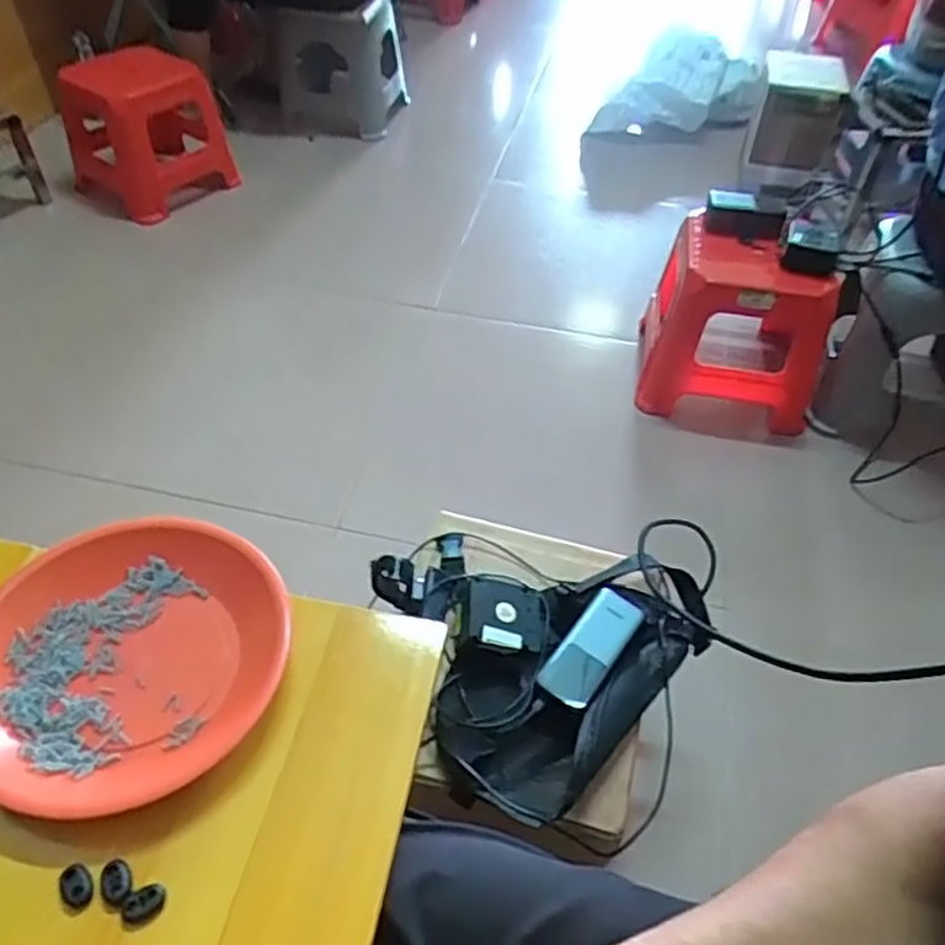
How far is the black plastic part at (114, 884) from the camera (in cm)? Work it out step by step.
Edge pixels: (116, 858), (116, 909)
Physical span: about 2.7 cm
Apparent span = 909 - 858 = 51 px
Focal length: about 770 px
Depth = focal length * physical span / apparent span = 770 * 2.7 / 51 = 40.8 cm
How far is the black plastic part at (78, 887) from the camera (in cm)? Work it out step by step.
Edge pixels: (75, 863), (75, 912)
Physical span: about 2.6 cm
Apparent span = 912 - 863 = 49 px
Depth = focal length * physical span / apparent span = 770 * 2.6 / 49 = 40.9 cm
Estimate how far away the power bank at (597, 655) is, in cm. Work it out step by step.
Edge pixels: (624, 597), (556, 699)
Physical span: about 12.0 cm
Apparent span = sqrt((624 - 556)^2 + (699 - 597)^2) = 123 px
Depth = focal length * physical span / apparent span = 770 * 12.0 / 123 = 75.1 cm
